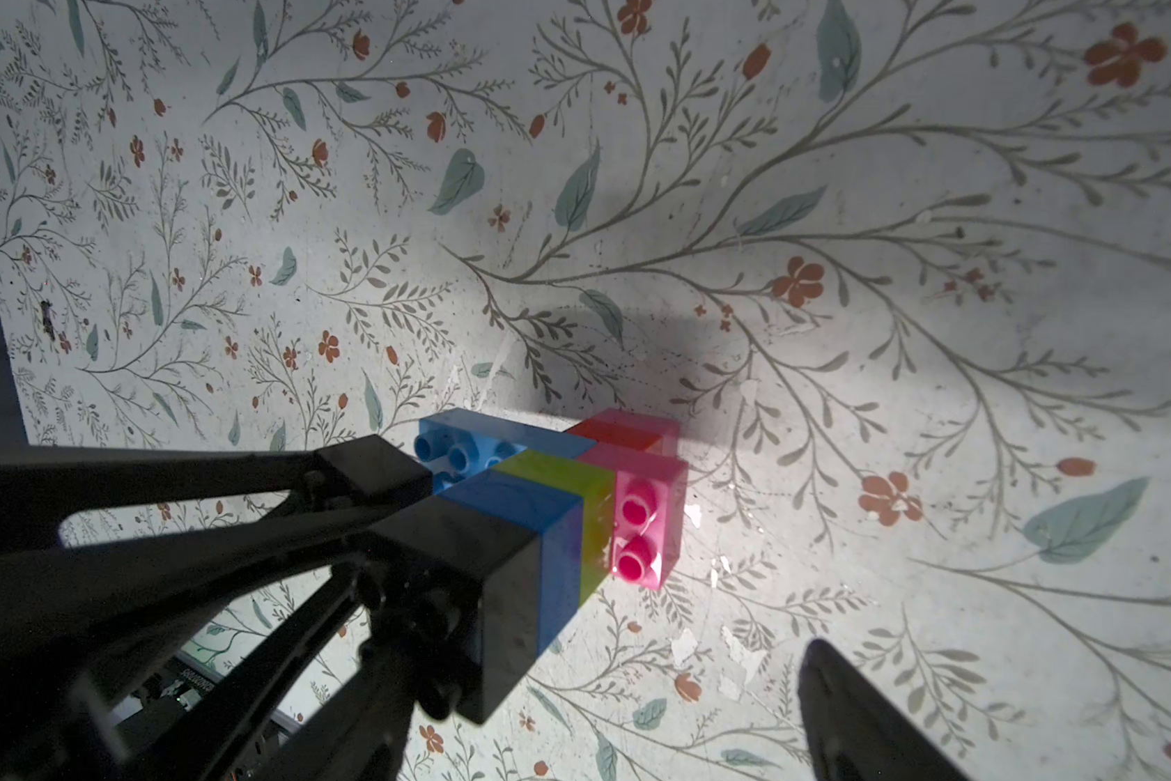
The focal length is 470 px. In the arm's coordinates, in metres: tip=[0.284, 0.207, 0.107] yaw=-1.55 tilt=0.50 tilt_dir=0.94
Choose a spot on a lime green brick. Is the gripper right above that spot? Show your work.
Lime green brick: pixel (561, 473)
Spot straight below the gripper: (717, 494)
Offset right in the image ≈ -0.029 m
Offset up in the image ≈ 0.025 m
Image right, in the arm's axes = (cos(yaw), sin(yaw)) = (cos(-1.55), sin(-1.55)) = (0.021, -1.000)
Image up, in the arm's axes = (-sin(yaw), cos(yaw)) = (1.000, 0.021)
Move = offset right · image right + offset up · image up = -0.029 · (0.021, -1.000) + 0.025 · (1.000, 0.021) = (0.024, 0.030) m
New position = tip + move = (0.284, 0.207) + (0.024, 0.030) = (0.308, 0.237) m
Length of the move = √(0.024² + 0.030²) = 0.038 m
Lined up (within 0.02 m)? 0.038 ≥ 0.02, so no
